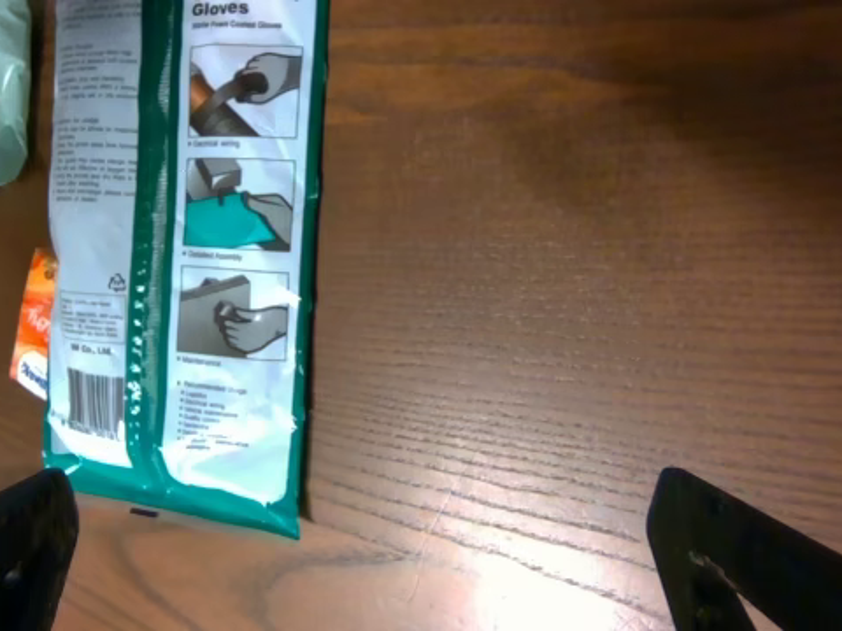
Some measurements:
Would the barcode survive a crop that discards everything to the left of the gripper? no
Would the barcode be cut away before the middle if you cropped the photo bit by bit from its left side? yes
